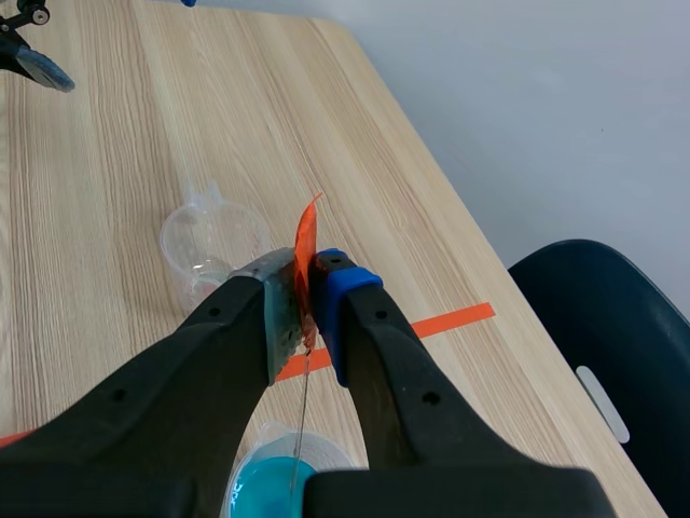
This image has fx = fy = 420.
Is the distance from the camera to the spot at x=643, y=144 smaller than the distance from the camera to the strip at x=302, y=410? Nope.
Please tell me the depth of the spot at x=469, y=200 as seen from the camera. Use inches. 44.3 in.
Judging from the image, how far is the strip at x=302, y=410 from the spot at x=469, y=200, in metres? 0.864 m.
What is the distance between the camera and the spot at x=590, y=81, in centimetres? 83.2 cm.
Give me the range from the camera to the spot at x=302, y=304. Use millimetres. 125 mm.
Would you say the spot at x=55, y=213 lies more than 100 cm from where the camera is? Nope.
